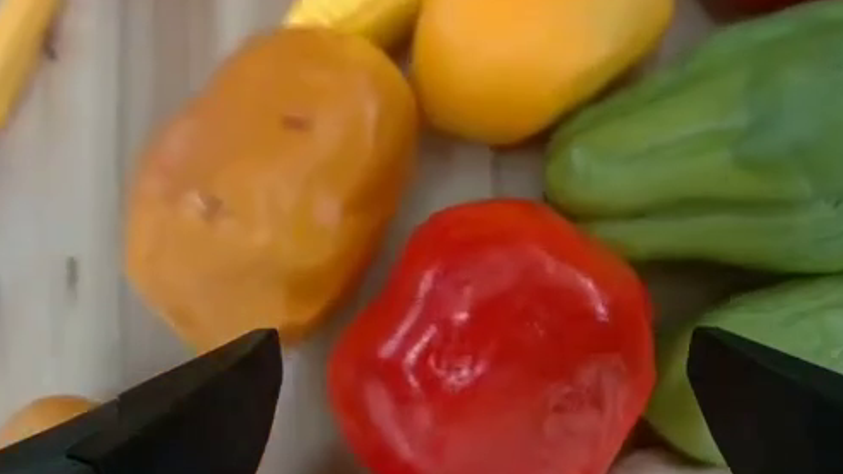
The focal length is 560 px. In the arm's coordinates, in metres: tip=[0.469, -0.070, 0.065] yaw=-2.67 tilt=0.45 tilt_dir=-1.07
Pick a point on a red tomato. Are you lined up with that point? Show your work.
Red tomato: at (489, 358)
Spot straight below the gripper: (483, 355)
Gap right in the image ~ 0.002 m
Gap up in the image ~ -0.001 m
Image right, in the arm's axes = (cos(yaw), sin(yaw)) = (cos(-2.67), sin(-2.67)) = (-0.891, -0.454)
Image up, in the arm's axes = (-sin(yaw), cos(yaw)) = (0.454, -0.891)
Move = gap right * image right + gap up * image up = 0.002 * (-0.891, -0.454) + (-0.001) * (0.454, -0.891) = (-0.002, 0.000) m
New position = tip + move = (0.469, -0.070) + (-0.002, 0.000) = (0.467, -0.070) m
Distance to move = sqrt((-0.002)**2 + 0.000**2) = 0.002 m
Lined up (within 0.02 m)? 0.002 < 0.02, so yes
